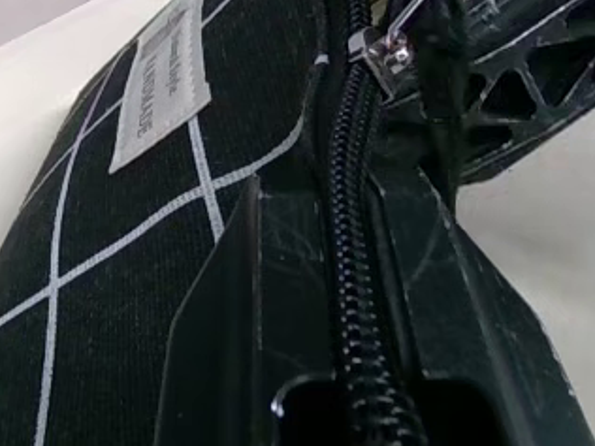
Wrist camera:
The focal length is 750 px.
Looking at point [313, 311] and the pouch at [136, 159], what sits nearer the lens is point [313, 311].
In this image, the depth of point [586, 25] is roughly 11.5 centimetres.
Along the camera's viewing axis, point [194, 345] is 6.8 centimetres out.
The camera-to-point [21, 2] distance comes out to 34.7 centimetres.
